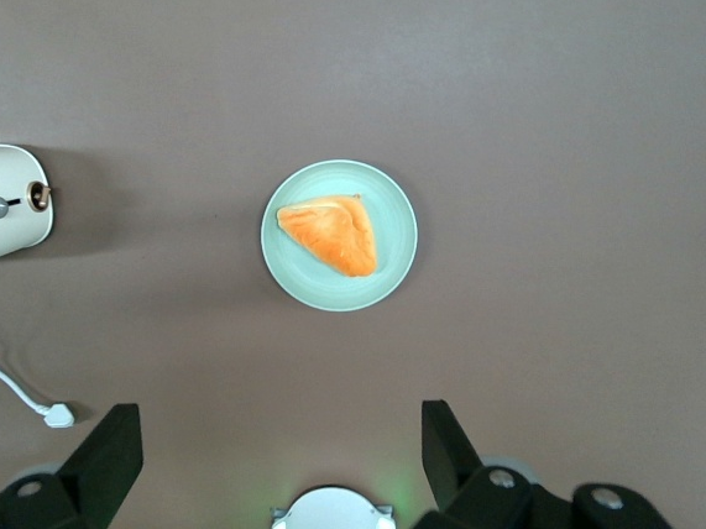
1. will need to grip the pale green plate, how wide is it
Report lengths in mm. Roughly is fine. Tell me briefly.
The estimated width of the pale green plate is 201 millimetres.
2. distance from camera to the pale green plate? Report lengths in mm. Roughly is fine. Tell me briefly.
The estimated depth of the pale green plate from the camera is 635 millimetres.
